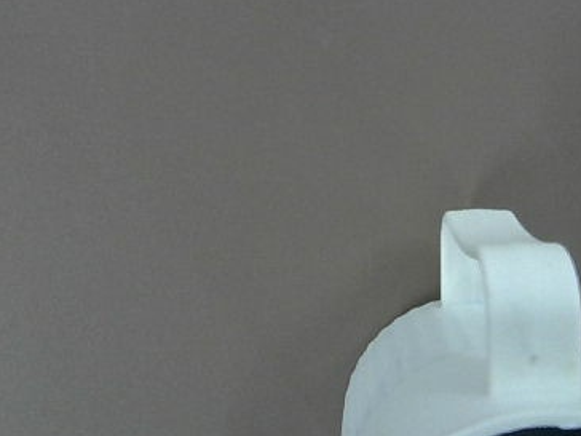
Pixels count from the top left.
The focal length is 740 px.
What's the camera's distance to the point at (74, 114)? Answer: around 23 cm
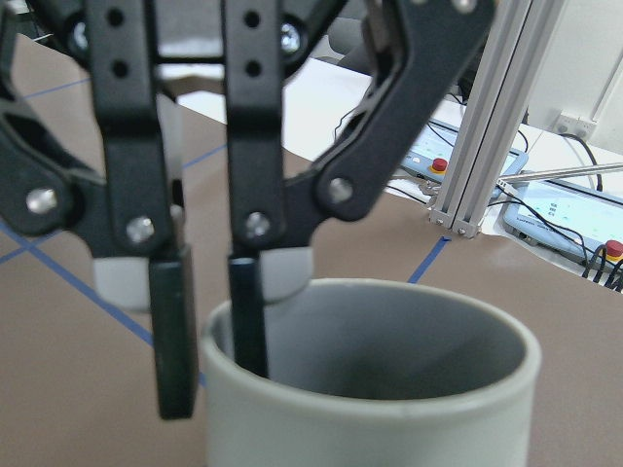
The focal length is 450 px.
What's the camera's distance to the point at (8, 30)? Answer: around 10 cm
